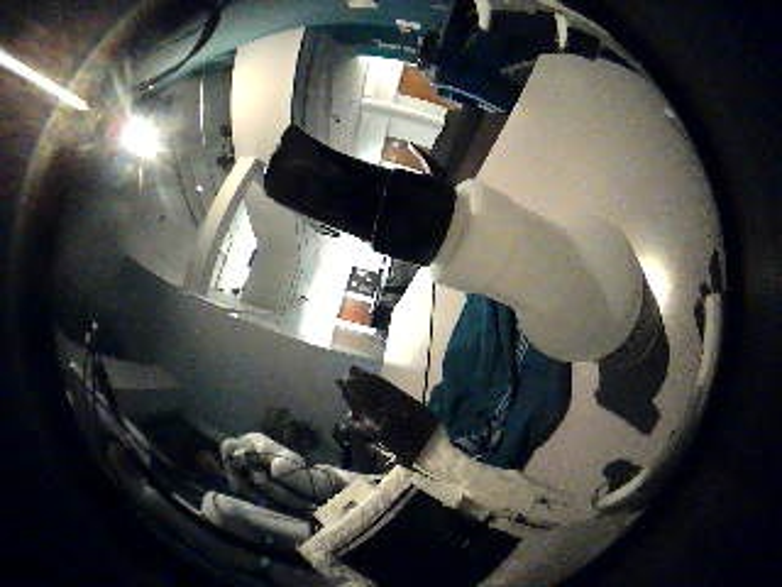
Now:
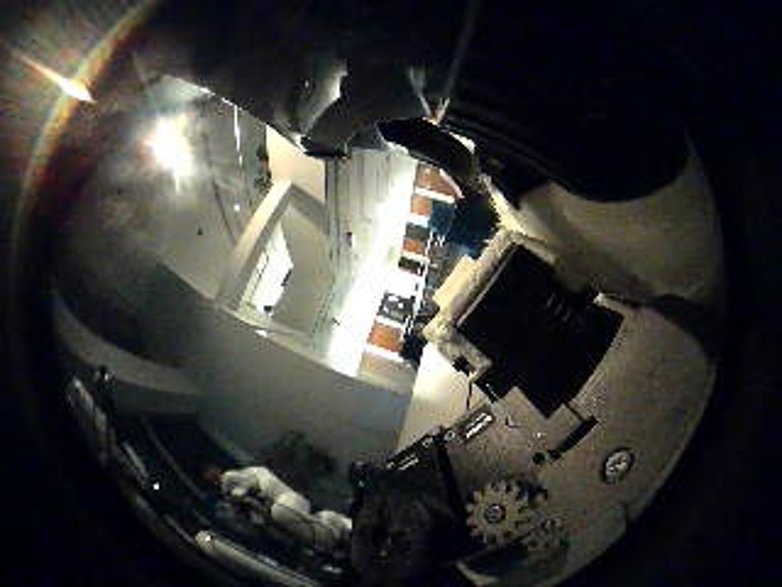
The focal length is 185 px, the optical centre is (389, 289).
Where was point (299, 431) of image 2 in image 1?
[281, 409]
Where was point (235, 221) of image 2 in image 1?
[198, 203]
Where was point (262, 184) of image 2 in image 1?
[225, 162]
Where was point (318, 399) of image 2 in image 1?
[296, 374]
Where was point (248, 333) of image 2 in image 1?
[219, 317]
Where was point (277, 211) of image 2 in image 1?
[240, 189]
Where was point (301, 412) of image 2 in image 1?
[281, 388]
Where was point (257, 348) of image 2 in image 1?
[231, 331]
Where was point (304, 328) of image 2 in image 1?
[273, 308]
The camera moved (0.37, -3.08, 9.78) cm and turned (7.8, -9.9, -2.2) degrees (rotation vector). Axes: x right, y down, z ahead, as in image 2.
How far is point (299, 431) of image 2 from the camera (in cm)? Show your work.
In image 1: (281, 409)
Lens distortion: too large to triangulate
Depth ≈ 174.8 cm
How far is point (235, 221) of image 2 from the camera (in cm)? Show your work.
In image 1: (198, 203)
Lens distortion: too large to triangulate
Depth ≈ 373.8 cm
